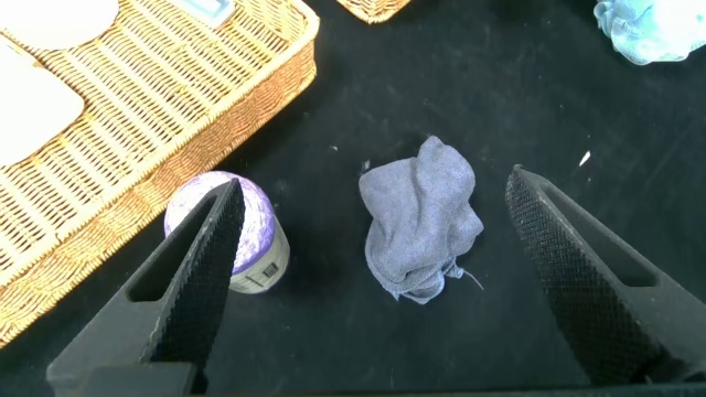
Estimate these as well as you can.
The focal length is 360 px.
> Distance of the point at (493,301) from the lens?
About 30.7 cm.
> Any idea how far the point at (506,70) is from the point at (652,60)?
About 16.5 cm.
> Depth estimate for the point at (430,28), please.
About 40.7 cm.
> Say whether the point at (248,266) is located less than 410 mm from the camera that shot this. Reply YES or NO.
YES.
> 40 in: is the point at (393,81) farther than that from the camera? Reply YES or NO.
NO.
